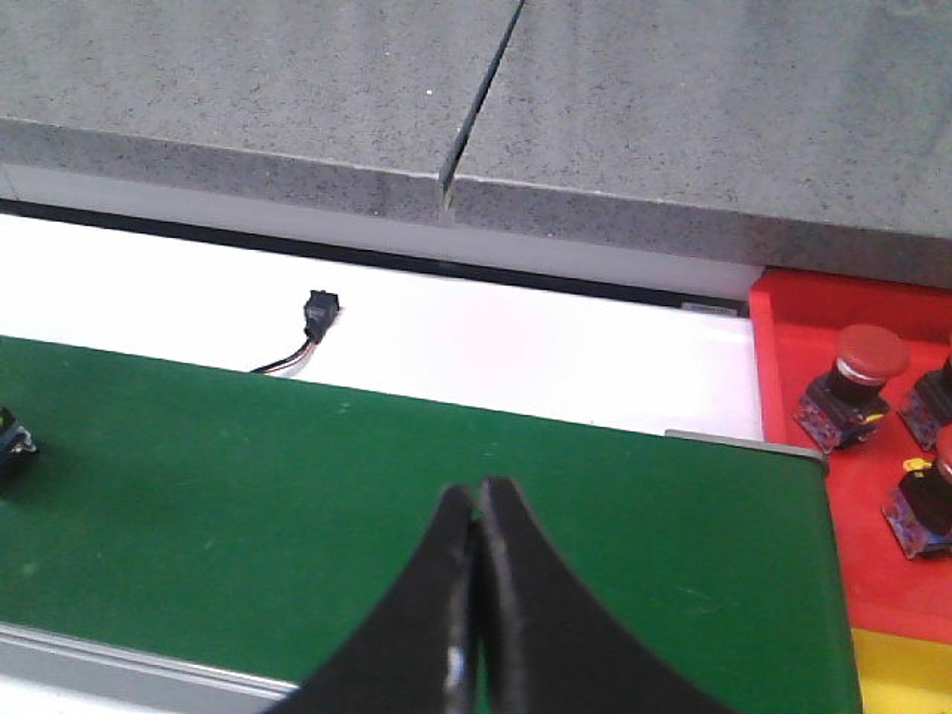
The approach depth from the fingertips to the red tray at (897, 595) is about 0.22 m.
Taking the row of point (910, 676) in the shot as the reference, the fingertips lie above it.
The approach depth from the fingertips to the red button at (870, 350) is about 0.28 m.
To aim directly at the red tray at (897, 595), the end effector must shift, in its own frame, down.
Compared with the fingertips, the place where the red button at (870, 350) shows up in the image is higher.
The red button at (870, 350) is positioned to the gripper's right.
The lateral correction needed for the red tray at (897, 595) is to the right.
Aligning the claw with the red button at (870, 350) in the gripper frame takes 0.21 m right and 0.07 m down.
